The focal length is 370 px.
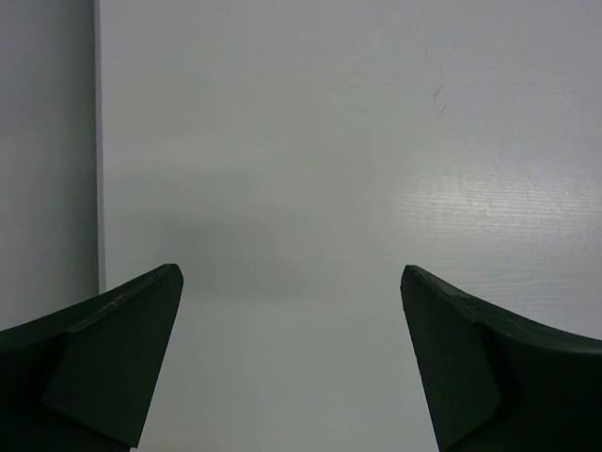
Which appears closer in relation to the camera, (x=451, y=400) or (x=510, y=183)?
(x=451, y=400)

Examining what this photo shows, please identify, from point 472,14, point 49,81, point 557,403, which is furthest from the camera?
point 49,81

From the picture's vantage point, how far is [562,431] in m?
0.062

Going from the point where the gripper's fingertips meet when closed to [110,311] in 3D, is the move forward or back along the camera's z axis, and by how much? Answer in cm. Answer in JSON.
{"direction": "back", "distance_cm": 5.2}

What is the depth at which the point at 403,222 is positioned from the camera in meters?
0.365

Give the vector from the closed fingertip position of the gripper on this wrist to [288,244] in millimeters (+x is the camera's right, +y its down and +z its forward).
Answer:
(-10, -3, 232)

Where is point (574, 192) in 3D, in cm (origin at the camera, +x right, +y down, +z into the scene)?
(25.5, -3.6, 34.2)

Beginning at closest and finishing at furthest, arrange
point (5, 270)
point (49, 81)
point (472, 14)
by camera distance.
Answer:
point (472, 14)
point (5, 270)
point (49, 81)

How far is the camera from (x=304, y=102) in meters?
0.369

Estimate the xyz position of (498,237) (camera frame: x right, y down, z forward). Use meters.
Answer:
(0.188, 0.007, 0.354)

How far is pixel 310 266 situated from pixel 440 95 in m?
0.210

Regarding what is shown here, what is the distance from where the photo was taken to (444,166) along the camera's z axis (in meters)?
0.356

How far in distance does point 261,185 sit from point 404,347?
221mm

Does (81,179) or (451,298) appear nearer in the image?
(451,298)

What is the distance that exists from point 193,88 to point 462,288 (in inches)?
13.47

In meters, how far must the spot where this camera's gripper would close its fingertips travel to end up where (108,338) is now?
0.071

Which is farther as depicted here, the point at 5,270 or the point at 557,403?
the point at 5,270

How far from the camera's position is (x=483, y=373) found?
0.268 feet

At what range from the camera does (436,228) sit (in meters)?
0.361

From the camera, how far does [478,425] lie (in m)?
0.085

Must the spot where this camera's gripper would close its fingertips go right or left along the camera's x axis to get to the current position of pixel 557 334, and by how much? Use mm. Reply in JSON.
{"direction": "right", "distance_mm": 59}

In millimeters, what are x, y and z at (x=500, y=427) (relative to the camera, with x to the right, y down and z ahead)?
(42, 41, 77)

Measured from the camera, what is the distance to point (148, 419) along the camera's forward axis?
0.416 meters

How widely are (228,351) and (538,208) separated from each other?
346 millimetres

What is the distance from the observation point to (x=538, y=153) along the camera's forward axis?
344 millimetres

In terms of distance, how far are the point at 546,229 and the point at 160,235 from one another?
15.41 inches

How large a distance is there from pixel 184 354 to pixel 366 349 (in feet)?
0.650
